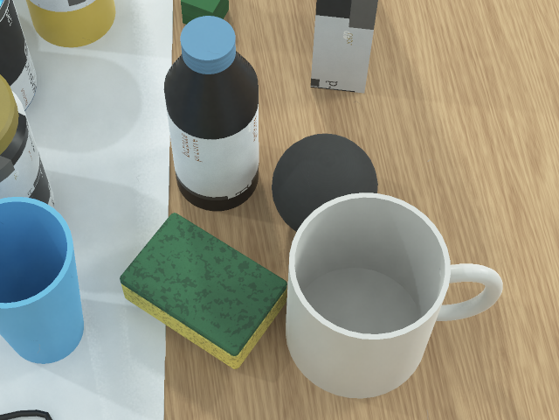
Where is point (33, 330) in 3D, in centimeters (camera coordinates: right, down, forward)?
(-13.5, 6.6, 59.7)

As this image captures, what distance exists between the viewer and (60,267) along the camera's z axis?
2.085 feet

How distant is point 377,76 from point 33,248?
0.909 feet

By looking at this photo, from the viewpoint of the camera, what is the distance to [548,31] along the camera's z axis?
786 mm

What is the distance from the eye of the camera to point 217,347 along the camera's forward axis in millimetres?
643

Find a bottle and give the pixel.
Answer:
(213,117)

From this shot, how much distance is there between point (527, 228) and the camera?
27.94 inches

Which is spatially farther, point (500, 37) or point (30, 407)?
point (500, 37)

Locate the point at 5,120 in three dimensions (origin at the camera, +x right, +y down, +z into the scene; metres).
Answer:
(-0.150, -0.049, 0.596)

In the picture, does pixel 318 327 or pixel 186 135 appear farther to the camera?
pixel 186 135

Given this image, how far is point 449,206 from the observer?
71.7 cm

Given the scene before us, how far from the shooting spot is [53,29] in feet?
2.469

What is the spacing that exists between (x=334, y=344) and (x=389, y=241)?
89 mm

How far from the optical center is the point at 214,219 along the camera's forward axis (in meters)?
0.710

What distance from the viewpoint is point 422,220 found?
0.604 m

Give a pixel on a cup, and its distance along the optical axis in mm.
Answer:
(31, 271), 648 mm

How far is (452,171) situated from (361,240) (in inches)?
4.27

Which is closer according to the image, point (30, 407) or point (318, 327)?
point (318, 327)

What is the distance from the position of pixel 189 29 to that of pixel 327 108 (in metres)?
0.179
